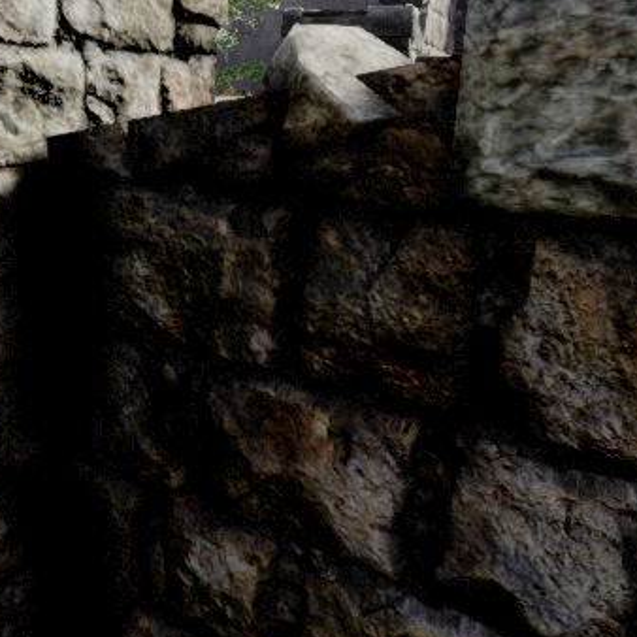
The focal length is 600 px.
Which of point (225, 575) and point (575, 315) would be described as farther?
point (225, 575)

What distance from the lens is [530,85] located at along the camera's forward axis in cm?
114

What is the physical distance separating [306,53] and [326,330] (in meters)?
0.68

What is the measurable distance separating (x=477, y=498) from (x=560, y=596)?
26 centimetres

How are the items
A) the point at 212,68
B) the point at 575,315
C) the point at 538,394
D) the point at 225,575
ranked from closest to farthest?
the point at 575,315 < the point at 538,394 < the point at 225,575 < the point at 212,68

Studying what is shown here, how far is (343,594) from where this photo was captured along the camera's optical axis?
1797mm

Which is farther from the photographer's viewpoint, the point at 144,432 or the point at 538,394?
the point at 144,432

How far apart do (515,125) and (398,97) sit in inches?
10.3

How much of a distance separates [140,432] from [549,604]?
114 centimetres

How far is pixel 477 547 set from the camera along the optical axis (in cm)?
160

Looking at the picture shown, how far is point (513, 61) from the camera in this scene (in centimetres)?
113

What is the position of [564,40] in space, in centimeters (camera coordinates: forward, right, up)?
(110, 45, 51)

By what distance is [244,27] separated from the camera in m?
25.1

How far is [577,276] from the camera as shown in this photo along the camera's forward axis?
131 centimetres

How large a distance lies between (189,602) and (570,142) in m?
1.74

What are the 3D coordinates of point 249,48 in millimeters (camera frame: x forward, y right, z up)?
(25652, -3118, 12359)

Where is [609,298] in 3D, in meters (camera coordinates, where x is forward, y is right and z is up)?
(1.31, 0.58, 0.05)

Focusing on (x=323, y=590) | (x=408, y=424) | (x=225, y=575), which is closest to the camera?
(x=408, y=424)

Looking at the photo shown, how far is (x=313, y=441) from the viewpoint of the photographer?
1675mm

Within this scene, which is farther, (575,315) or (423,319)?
(423,319)

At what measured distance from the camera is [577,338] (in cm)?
136

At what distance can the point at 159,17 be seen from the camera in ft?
6.62

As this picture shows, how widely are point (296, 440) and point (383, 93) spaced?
0.92 meters
